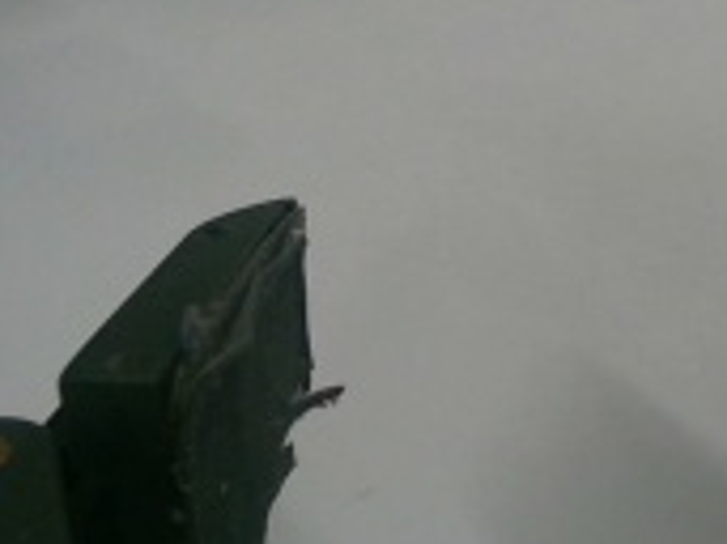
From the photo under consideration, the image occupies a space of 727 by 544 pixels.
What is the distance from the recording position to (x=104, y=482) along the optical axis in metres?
0.073

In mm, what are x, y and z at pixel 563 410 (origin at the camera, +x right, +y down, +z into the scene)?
(30, 21, 137)

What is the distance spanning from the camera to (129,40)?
0.699ft

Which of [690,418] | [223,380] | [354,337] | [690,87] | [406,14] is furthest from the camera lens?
[406,14]

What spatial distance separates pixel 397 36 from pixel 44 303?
0.088m

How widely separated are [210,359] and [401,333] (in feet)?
0.256

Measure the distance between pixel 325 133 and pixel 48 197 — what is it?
53 mm

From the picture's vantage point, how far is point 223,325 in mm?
79

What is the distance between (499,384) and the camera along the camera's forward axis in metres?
0.142

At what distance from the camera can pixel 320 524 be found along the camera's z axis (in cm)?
13.5

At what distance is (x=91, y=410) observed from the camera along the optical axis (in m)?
0.072

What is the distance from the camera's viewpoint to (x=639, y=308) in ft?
0.476

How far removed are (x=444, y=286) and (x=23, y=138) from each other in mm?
97

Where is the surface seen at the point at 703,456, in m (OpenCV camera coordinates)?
(0.049, 0.027, 0.128)

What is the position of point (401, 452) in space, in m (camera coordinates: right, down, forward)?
(0.006, 0.026, 0.139)

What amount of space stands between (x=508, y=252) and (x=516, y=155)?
24mm

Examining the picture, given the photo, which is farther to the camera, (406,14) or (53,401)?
(406,14)

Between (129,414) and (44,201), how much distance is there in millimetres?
124

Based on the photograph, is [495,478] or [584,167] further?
[584,167]

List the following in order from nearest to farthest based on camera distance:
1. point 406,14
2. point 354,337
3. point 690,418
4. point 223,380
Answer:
1. point 223,380
2. point 690,418
3. point 354,337
4. point 406,14

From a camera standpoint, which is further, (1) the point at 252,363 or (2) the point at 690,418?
(2) the point at 690,418

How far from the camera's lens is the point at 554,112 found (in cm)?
17.6

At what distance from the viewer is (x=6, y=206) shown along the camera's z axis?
187mm
